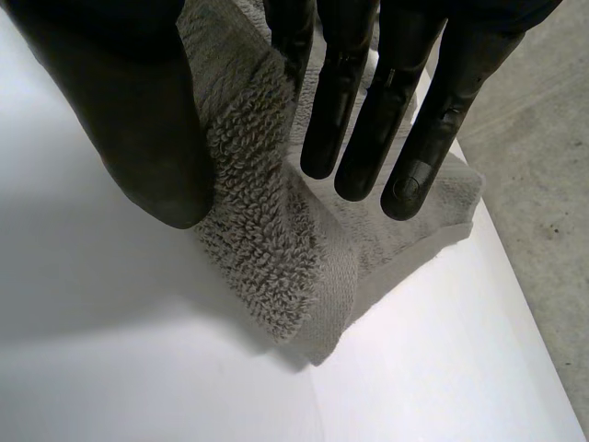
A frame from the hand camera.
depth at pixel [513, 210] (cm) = 59.2
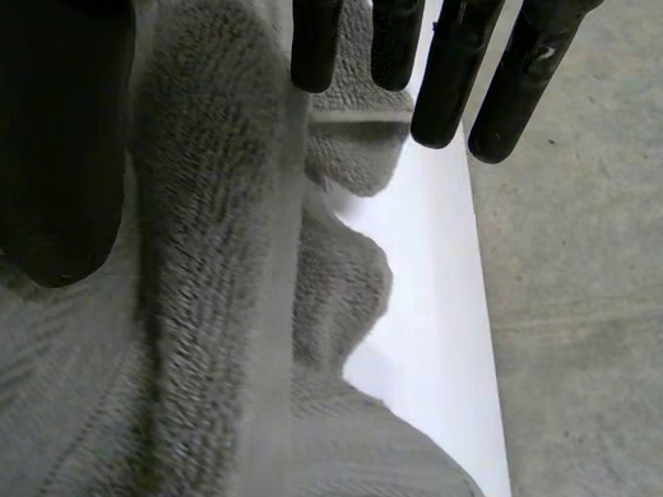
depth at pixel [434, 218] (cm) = 49.2
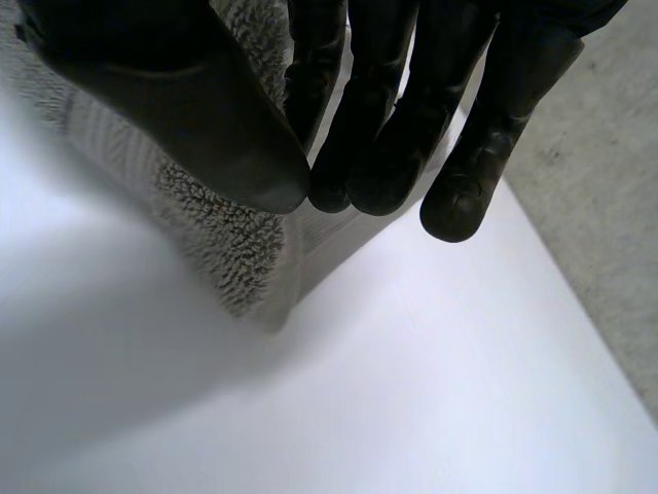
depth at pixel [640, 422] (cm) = 50.5
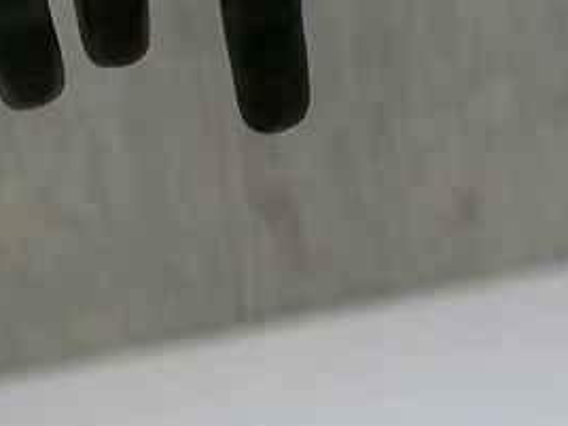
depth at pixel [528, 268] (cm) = 79.3
